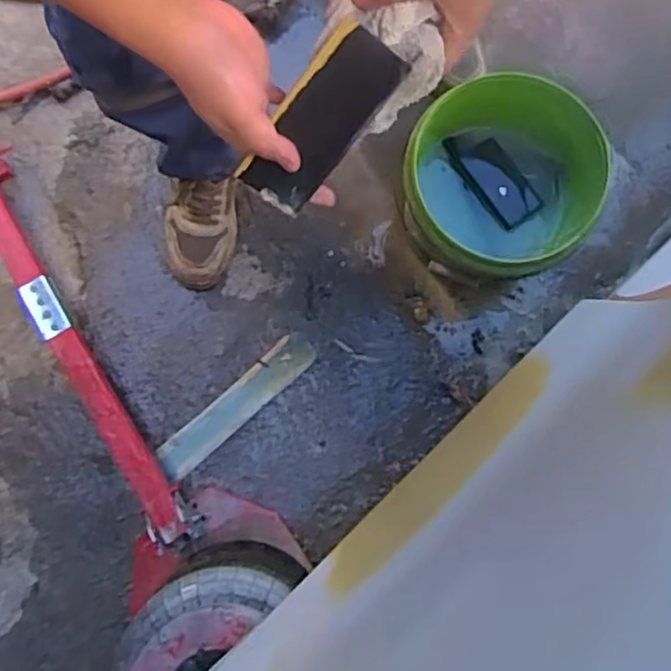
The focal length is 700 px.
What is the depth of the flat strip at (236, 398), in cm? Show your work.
Opposite edges: (164, 469), (308, 342)
Physical size ≈ 28.2 cm
Apparent size = sqrt((308 - 164)^2 + (469 - 342)^2) = 192 px
Distance = focal length * physical size / apparent size = 700 * 28.2 / 192 = 102.8 cm
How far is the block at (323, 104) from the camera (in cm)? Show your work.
Opposite edges: (380, 40), (260, 196)
Physical size ≈ 14.2 cm
Apparent size = sqrt((380 - 260)^2 + (196 - 40)^2) = 197 px
Distance = focal length * physical size / apparent size = 700 * 14.2 / 197 = 50.5 cm
